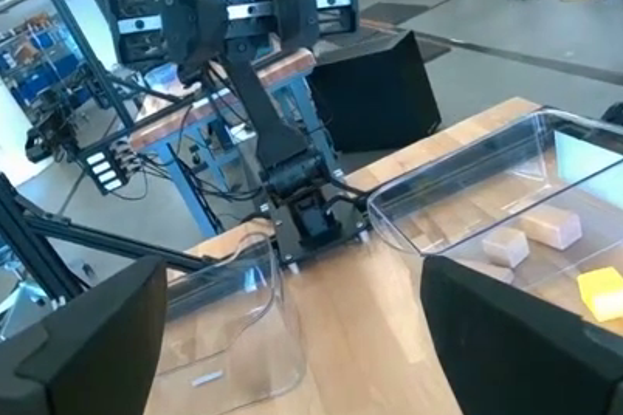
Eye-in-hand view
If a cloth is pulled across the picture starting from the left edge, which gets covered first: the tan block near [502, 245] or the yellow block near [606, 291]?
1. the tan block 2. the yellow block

1

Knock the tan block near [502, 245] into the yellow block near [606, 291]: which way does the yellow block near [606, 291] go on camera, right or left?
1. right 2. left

1

